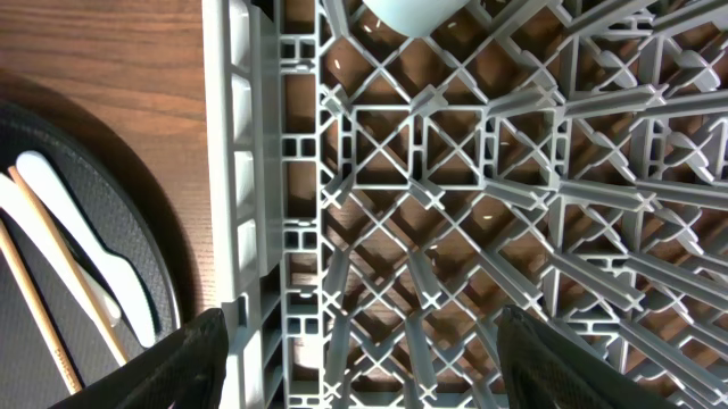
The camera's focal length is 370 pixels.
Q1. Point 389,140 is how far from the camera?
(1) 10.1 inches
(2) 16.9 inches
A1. (1) 10.1 inches

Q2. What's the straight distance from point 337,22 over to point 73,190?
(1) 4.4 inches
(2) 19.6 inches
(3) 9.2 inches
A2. (3) 9.2 inches

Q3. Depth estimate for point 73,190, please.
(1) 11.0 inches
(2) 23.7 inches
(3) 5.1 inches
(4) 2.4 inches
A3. (1) 11.0 inches

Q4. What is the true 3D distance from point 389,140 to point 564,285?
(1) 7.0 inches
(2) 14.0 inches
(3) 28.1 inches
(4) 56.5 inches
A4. (1) 7.0 inches

